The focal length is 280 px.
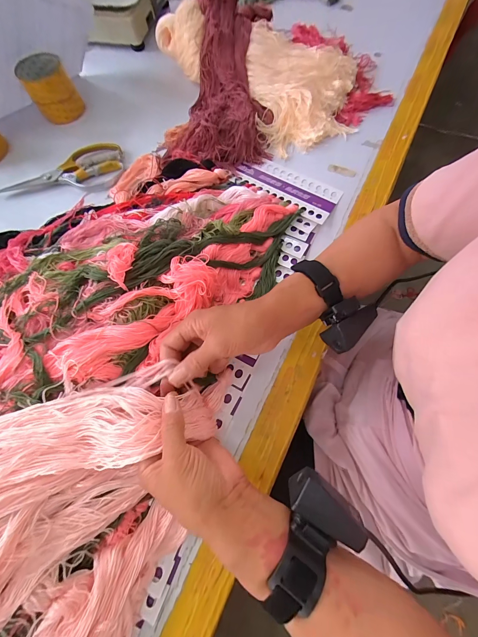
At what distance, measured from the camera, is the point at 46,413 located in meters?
0.289

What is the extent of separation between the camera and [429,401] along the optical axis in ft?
0.740

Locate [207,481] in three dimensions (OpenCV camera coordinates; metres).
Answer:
(-0.025, 0.136, 0.247)

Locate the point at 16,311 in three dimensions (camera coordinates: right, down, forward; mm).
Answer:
(-263, -11, 341)

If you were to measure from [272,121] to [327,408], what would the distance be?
51.6 centimetres

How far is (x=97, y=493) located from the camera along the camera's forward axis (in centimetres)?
29.1

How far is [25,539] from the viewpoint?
0.272 m

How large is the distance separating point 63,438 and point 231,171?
44.2cm

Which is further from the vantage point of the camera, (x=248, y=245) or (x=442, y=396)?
(x=248, y=245)

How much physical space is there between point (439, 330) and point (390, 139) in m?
0.430

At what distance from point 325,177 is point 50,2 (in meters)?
0.570

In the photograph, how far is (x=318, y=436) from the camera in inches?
15.57

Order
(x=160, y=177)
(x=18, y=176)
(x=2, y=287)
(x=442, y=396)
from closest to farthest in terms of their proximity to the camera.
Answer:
(x=442, y=396), (x=2, y=287), (x=160, y=177), (x=18, y=176)

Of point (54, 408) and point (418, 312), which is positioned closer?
point (418, 312)

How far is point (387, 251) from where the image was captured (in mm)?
323

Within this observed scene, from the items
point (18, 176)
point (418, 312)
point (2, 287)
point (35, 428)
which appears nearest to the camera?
point (418, 312)

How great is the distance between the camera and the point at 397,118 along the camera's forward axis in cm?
48.7

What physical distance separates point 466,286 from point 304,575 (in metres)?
0.250

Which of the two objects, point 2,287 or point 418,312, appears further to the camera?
point 2,287

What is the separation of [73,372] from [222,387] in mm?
162

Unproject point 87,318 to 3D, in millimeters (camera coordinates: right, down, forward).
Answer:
(-170, -2, 324)

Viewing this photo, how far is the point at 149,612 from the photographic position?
0.983ft

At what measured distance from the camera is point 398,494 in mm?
335
